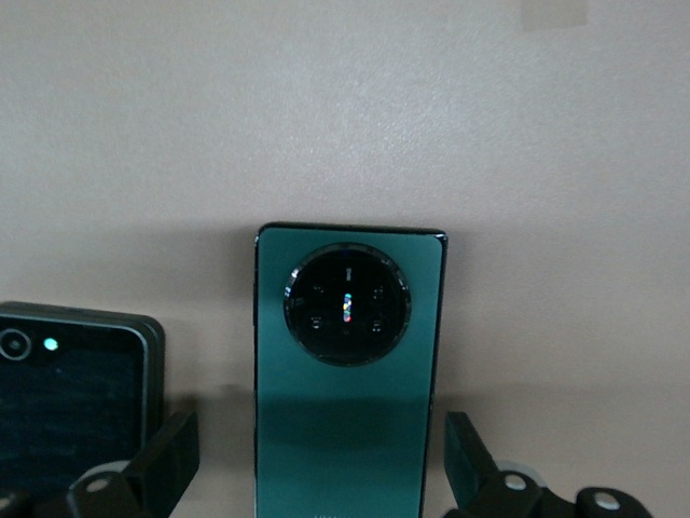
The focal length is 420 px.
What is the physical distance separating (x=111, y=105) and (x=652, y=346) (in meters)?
0.23

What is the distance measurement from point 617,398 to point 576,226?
77 millimetres

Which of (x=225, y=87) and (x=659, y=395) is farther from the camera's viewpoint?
(x=659, y=395)

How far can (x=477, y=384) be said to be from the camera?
0.570 feet

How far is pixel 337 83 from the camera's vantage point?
0.15 metres

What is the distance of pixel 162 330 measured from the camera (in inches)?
6.68

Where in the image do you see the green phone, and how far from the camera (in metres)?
[348,367], 0.157 metres

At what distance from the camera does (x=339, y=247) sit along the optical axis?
14.9cm

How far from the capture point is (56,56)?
0.497 feet

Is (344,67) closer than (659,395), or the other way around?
(344,67)

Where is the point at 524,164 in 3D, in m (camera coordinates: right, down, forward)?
(0.067, -0.038, 0.158)

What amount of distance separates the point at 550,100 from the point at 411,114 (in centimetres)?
5.2

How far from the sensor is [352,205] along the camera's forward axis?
16.1cm

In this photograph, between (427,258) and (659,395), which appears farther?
(659,395)

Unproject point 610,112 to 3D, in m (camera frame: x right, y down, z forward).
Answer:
(0.098, -0.056, 0.154)

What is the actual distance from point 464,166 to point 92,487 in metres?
0.15

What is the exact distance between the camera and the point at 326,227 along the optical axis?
155mm

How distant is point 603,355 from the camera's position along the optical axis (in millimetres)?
171
